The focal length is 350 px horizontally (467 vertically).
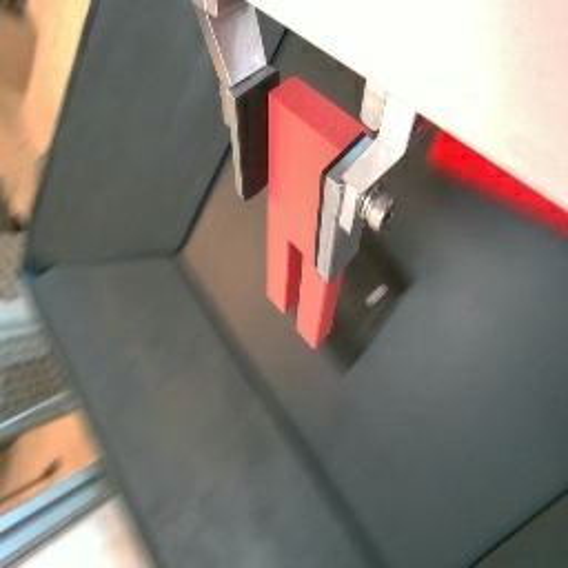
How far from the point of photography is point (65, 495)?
456 millimetres

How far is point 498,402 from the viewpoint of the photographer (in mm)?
361

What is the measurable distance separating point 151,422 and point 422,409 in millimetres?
351

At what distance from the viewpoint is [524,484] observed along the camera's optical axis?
1.161 ft

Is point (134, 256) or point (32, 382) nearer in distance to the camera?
point (134, 256)

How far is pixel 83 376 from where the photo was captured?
49.0 cm

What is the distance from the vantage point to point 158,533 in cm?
42.9

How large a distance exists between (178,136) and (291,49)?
0.589ft

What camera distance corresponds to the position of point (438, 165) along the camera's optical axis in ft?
1.234

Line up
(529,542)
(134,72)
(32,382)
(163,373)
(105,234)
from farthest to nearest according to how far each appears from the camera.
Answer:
(32,382) > (105,234) > (163,373) > (134,72) > (529,542)

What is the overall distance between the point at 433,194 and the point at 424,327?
0.368ft

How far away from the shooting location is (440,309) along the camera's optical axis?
38.4cm

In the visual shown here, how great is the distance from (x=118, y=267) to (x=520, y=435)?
22.19 inches

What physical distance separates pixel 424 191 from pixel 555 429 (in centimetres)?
22.0

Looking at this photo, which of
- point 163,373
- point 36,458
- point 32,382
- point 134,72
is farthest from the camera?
point 36,458

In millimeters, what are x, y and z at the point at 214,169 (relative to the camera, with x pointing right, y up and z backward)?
(-94, 128, -515)

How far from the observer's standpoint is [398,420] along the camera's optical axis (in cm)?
41.3

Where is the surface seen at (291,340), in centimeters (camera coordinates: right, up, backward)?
(2.0, -5.9, -47.8)

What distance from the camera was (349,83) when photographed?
41.8 centimetres

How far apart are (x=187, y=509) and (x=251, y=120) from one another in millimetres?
417

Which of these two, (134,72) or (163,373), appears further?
(163,373)

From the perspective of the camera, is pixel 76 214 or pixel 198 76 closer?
pixel 198 76

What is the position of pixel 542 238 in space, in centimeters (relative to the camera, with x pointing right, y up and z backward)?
(25.9, 3.3, -33.5)
